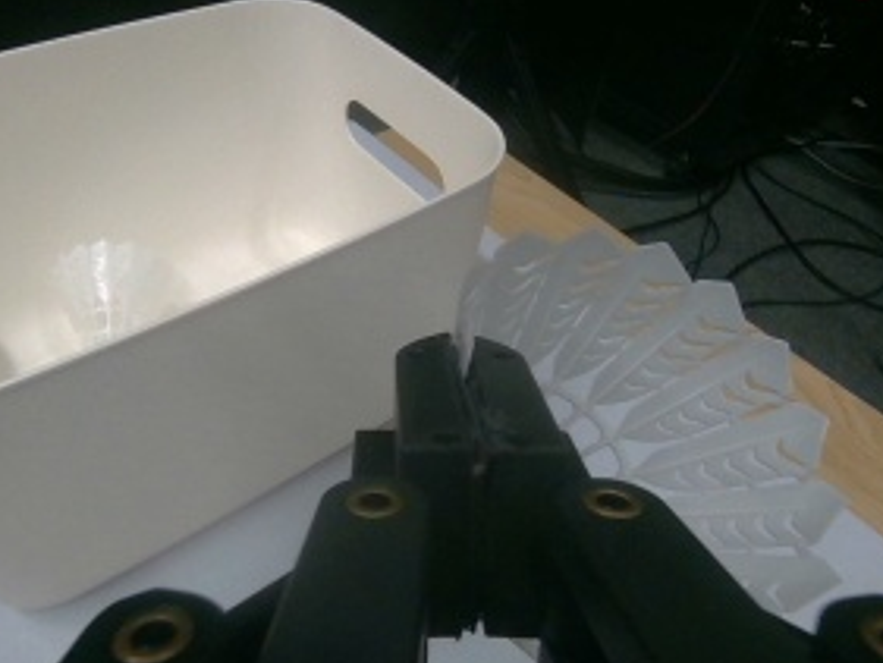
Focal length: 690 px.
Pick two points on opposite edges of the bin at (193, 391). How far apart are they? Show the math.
Real span ≈ 22.8 cm
Opposite edges: (67, 39), (188, 534)
Apparent span = √((188 − 67)² + (534 − 39)²) = 510 px
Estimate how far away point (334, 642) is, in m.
0.054
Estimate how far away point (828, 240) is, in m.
1.504
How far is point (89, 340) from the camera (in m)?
0.340
